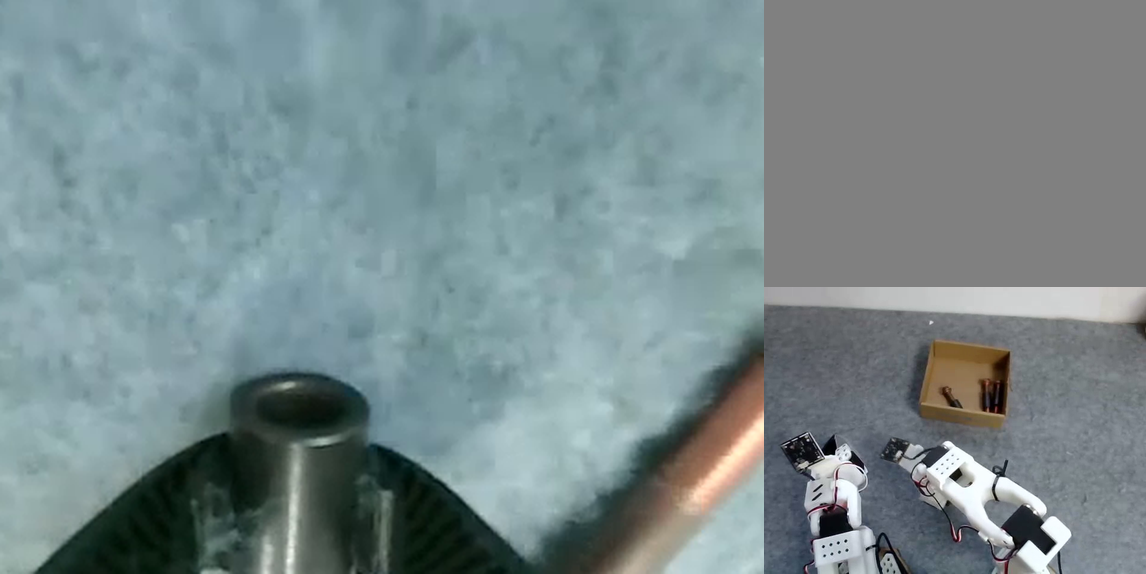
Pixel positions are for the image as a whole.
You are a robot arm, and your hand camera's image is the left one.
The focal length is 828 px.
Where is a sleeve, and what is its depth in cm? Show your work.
Location: (297, 531)
Endpoints: (231, 512), (361, 512)
Apparent span = 361 - 231 = 130 px
Physical span ≈ 1.7 cm
Distance from the camera = focal length × physical span / apparent span = 828 × 1.7 / 130 = 10.8 cm
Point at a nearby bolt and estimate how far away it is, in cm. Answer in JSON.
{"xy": [715, 456], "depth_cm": 11.1}
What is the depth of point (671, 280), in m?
0.106
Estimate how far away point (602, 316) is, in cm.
10.9
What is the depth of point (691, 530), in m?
0.115
